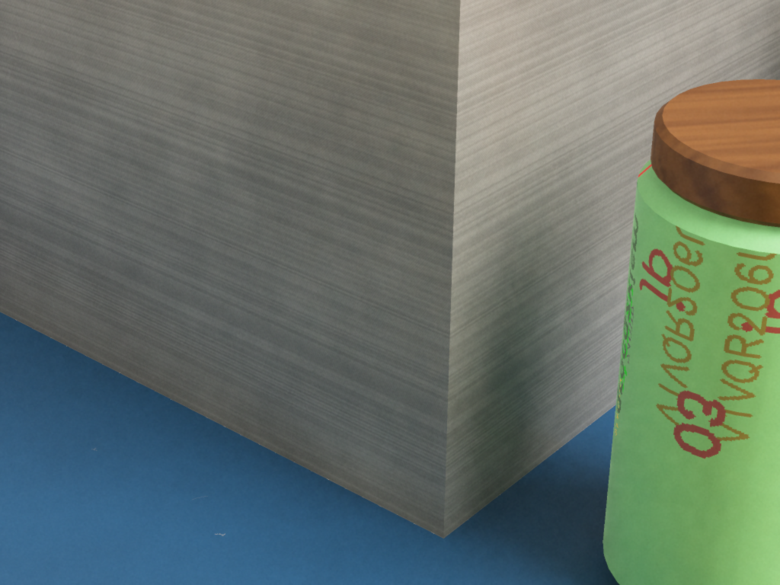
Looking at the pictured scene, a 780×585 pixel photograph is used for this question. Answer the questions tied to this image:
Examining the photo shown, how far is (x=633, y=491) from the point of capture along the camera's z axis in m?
0.448

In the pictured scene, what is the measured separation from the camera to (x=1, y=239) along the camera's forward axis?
0.603 m

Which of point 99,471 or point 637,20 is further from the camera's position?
point 99,471

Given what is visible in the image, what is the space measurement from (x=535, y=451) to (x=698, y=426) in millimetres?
115

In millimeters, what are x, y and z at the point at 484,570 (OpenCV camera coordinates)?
(30, 88, 482)

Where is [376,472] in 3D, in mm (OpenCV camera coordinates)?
(-4, 60, 506)

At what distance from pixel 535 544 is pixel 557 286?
0.277 ft

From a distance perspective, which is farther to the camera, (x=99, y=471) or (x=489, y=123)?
(x=99, y=471)

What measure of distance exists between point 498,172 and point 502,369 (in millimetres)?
72

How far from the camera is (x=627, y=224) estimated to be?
52.7cm

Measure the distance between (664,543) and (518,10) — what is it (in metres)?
0.159

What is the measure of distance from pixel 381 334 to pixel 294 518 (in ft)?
0.238

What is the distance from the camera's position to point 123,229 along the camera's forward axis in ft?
1.796

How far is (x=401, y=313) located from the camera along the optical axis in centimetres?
46.9

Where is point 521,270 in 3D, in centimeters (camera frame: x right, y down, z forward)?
(4.1, -0.7, 48.0)

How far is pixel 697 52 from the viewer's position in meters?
0.527

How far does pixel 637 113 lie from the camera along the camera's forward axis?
1.665 feet

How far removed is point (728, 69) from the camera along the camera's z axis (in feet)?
1.807

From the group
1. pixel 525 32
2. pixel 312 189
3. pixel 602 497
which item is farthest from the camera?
pixel 602 497

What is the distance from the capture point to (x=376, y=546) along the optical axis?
0.492 meters

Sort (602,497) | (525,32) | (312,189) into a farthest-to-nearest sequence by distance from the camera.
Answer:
1. (602,497)
2. (312,189)
3. (525,32)

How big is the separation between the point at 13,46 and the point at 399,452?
0.670 feet

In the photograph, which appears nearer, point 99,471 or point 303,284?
point 303,284
